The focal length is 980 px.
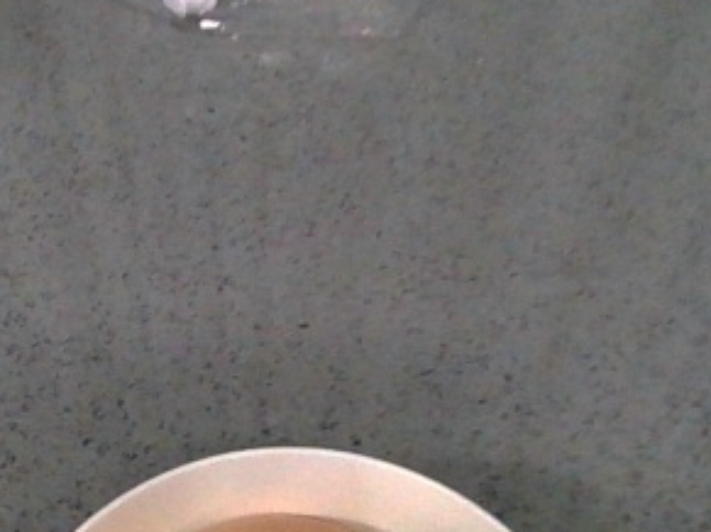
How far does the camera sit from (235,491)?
20.2cm

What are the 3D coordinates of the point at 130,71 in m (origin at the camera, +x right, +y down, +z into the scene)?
(-0.087, -0.075, 0.371)

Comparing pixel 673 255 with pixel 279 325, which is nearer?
pixel 279 325

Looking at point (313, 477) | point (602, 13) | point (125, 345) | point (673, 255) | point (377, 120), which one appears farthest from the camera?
point (602, 13)

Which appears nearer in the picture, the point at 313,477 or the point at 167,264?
the point at 313,477

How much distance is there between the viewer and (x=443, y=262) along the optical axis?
0.314 metres

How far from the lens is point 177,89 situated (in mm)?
366

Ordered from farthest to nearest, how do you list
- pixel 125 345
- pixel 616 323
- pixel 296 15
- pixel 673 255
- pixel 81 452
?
pixel 296 15, pixel 673 255, pixel 616 323, pixel 125 345, pixel 81 452

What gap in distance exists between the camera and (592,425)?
27.5 cm

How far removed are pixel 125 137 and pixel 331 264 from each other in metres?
0.094

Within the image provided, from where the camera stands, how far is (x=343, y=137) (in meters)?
0.353

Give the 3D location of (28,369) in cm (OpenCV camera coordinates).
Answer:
(-9.4, 3.0, 27.2)

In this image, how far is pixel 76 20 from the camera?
0.391 m

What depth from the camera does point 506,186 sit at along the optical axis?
34.1 cm

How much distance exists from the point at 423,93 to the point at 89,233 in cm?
13.9

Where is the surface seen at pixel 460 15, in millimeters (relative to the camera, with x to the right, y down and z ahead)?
(42, -103, 411)

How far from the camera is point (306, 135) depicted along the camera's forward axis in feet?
1.155

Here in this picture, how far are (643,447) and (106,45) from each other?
25.0 centimetres

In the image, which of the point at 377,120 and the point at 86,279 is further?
the point at 377,120

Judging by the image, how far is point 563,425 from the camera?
0.899 feet

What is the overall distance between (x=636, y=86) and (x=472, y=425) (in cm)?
17.6

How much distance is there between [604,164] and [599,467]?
0.126 meters

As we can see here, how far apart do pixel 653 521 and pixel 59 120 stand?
238 mm
